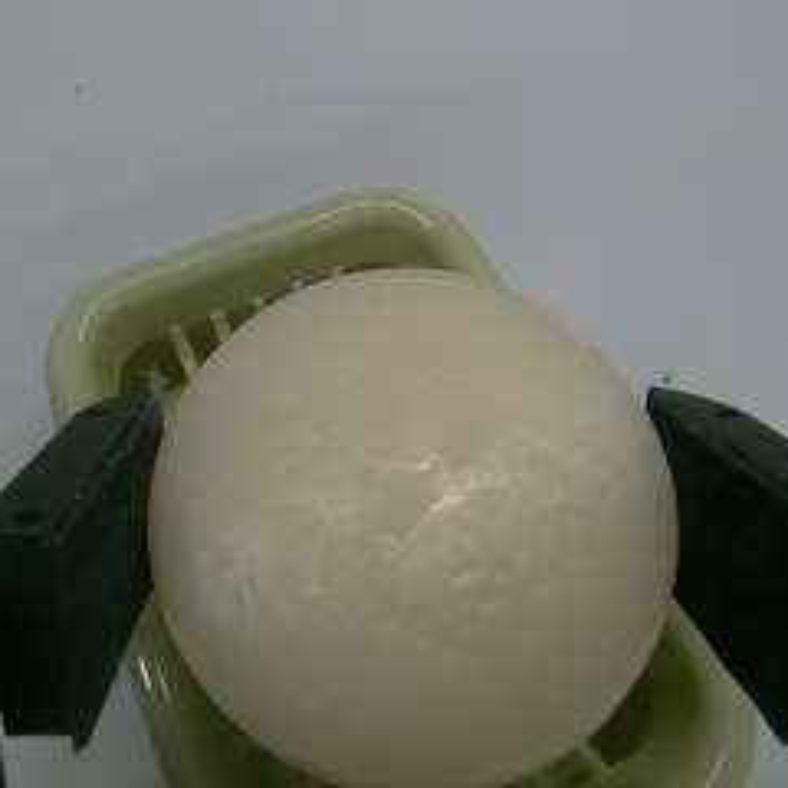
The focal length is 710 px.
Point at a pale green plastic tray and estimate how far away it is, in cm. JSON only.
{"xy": [149, 320], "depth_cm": 13.7}
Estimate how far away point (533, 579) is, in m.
0.07
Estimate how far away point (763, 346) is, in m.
0.16
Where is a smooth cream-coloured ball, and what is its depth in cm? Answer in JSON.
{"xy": [415, 517], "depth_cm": 7.3}
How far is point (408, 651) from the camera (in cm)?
7.0
